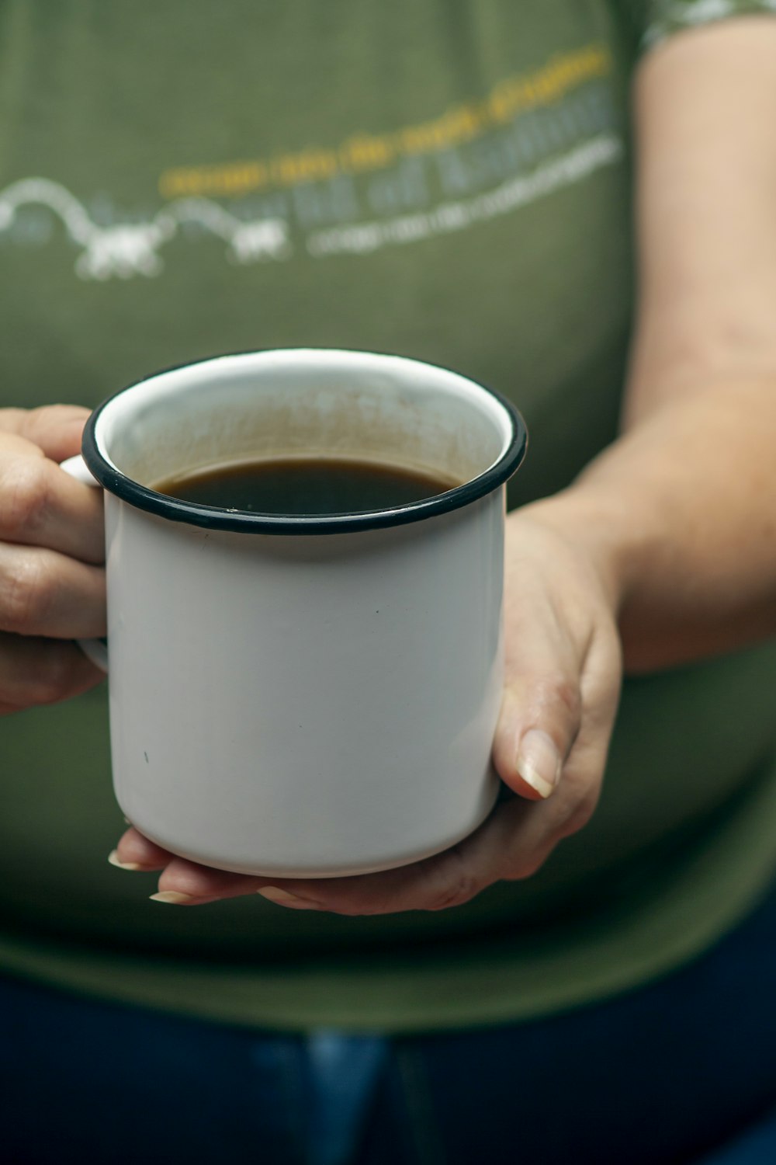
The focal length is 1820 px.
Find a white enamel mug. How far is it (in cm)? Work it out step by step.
Position in the image: (303, 615)
Edges: (303, 349), (303, 876)
Apparent span = 876 − 349 = 527 px
Real span ≈ 10.6 cm
Distance = focal length × real span ÷ apparent span = 1820 × 10.6 ÷ 527 = 36.6 cm
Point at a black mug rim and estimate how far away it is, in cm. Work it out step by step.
Position in the image: (302, 519)
Edges: (95, 474), (517, 467)
Apparent span = √((517 − 95)² + (474 − 467)²) = 422 px
Real span ≈ 8.0 cm
Distance = focal length × real span ÷ apparent span = 1820 × 8.0 ÷ 422 = 34.5 cm
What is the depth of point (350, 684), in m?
0.355
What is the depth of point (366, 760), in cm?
36.4
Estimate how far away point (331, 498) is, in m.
0.408
